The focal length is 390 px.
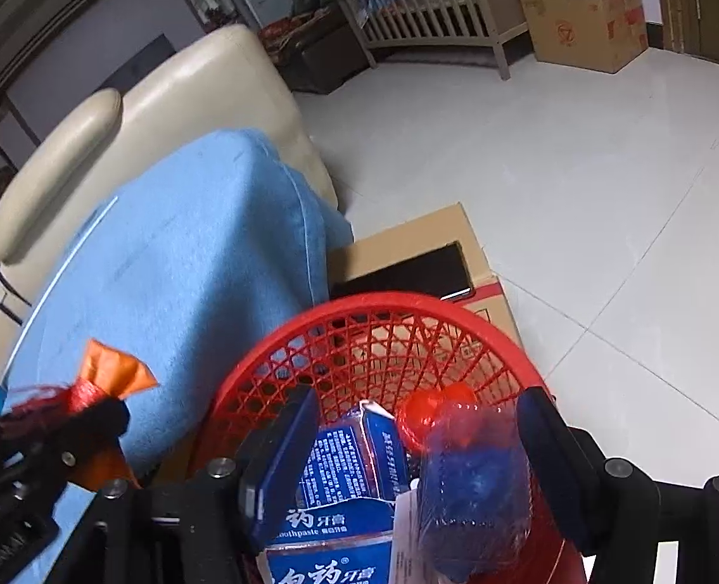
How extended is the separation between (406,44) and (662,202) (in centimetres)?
178.6

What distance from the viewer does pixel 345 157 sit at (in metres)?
1.705

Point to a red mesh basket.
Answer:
(370, 329)

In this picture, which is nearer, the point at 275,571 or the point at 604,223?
the point at 275,571

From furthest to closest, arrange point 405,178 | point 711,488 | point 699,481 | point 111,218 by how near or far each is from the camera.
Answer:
point 405,178 > point 111,218 > point 699,481 > point 711,488

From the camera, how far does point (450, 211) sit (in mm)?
468

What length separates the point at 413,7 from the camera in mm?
1664

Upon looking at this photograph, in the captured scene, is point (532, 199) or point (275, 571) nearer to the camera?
point (275, 571)

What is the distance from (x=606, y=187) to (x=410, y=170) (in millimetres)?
719

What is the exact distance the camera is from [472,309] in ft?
1.238

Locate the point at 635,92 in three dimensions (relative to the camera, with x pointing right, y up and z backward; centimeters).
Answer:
(106.2, 80.3, -110.3)

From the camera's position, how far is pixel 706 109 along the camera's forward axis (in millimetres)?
878

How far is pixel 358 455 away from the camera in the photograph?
0.253m

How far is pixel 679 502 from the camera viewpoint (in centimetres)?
5.6

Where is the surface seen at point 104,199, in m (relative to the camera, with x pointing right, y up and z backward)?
(-0.646, 0.222, -0.807)

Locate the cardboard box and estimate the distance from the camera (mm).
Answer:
(408, 253), 456 mm

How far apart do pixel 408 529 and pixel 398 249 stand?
33.4 centimetres

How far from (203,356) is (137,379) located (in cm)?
10.8

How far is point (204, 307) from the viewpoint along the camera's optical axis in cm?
27.2
